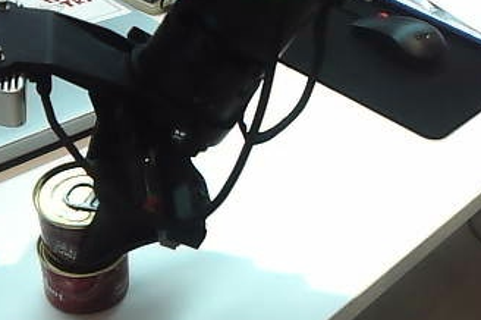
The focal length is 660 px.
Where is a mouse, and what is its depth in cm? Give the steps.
Location: (411, 37)
Opposite edges: (371, 16), (440, 55)
Size in the image = √((440 - 371)² + (55 - 16)²) = 79 px
Actual size ≈ 8.8 cm
Distance = focal length · actual size / size in the image = 660 · 8.8 / 79 = 73.5 cm
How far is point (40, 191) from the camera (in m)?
0.38
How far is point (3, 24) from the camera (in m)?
0.31
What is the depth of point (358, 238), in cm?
48.2
